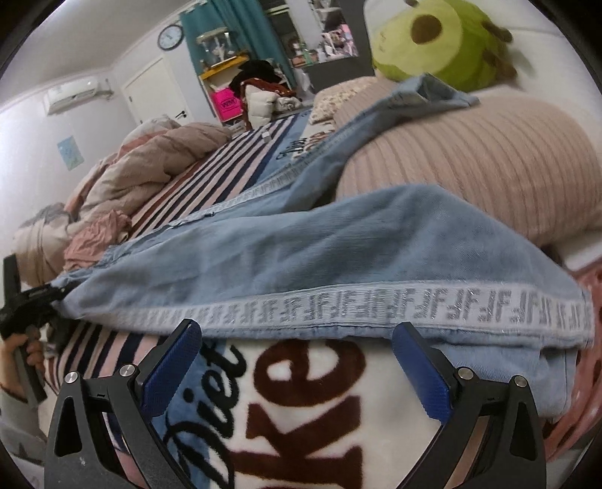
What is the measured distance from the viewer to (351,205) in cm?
14.7

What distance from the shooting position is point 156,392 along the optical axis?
6.2cm

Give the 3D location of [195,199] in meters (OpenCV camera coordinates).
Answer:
(-0.262, -0.148, 0.557)

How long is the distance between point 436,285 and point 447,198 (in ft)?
0.172

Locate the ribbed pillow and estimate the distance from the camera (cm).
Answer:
(470, 158), 11.3 cm

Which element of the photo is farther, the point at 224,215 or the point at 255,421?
the point at 224,215

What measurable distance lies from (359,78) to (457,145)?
4.249 ft

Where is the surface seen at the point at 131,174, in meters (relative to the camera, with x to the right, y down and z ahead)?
(-0.652, -0.323, 0.712)

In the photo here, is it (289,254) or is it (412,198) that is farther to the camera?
(289,254)

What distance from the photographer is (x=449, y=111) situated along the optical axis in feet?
0.508

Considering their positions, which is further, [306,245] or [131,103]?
[131,103]

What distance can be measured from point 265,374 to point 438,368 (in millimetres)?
116

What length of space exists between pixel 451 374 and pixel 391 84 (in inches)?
23.10

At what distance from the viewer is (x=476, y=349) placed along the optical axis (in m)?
0.088

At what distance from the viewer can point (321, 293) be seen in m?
0.149

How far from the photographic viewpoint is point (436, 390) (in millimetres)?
63

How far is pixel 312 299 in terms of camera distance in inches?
5.92

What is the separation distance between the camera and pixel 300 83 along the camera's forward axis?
2311 millimetres
